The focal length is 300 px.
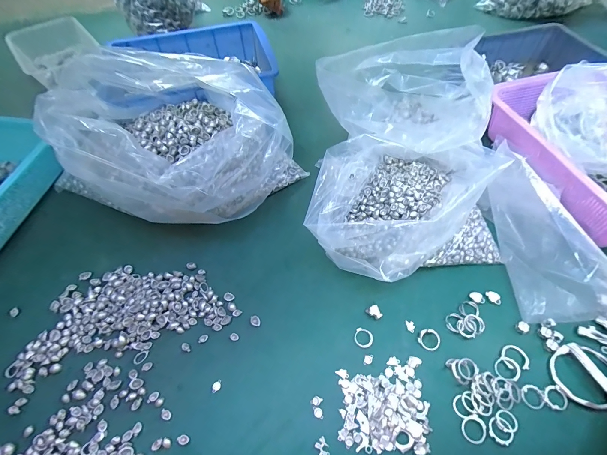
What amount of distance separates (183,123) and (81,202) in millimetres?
273

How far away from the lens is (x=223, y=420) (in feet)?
0.989

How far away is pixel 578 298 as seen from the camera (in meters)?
0.351

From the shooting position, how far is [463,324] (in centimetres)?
34.2

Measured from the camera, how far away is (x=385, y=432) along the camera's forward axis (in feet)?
0.945

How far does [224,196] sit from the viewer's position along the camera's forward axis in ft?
1.288

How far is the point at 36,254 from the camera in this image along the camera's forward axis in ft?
1.452

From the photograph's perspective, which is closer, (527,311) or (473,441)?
(473,441)

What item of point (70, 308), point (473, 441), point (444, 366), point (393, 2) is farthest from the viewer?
point (393, 2)

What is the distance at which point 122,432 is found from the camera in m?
0.296

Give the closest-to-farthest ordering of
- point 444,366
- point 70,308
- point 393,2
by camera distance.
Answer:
1. point 444,366
2. point 70,308
3. point 393,2

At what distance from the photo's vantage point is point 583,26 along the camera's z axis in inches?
28.43

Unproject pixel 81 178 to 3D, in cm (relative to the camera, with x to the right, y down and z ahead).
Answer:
(-30.6, -6.8, 41.2)

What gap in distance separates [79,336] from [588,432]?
543 millimetres

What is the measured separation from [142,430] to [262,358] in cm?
13.3

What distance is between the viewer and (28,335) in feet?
1.193

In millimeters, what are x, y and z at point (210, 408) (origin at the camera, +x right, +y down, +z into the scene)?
(-95, 186, 308)

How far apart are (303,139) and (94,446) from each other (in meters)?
0.481

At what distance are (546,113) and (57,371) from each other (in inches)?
26.95

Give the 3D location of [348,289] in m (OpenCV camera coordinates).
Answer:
(0.057, 0.078, 0.376)

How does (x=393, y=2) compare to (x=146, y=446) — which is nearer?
(x=146, y=446)

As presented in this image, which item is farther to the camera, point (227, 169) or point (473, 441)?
point (227, 169)

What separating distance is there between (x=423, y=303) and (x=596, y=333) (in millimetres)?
184
